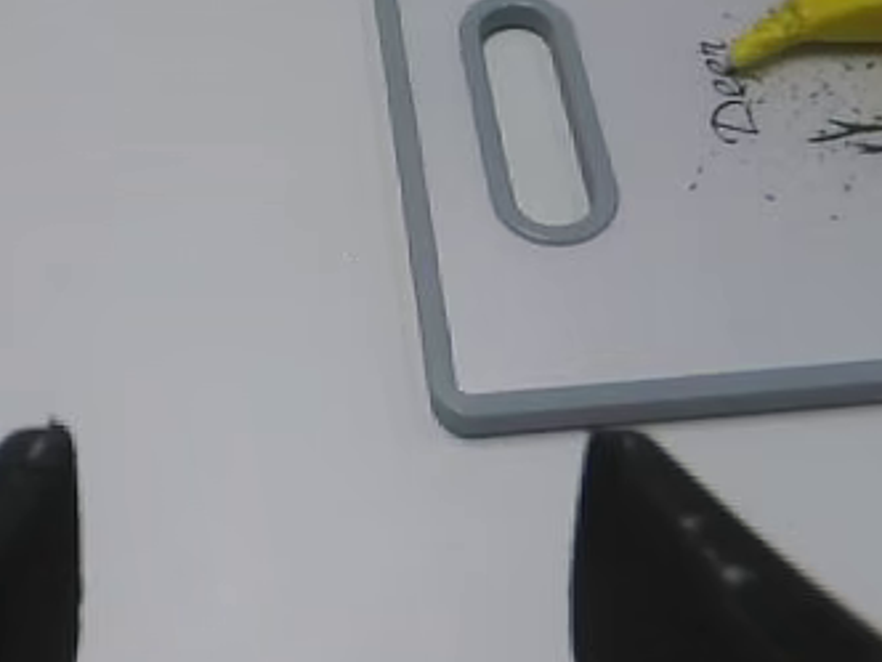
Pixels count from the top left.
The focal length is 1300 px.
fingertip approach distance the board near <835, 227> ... 270 mm.
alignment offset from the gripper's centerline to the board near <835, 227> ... 159 mm right, then 81 mm down.
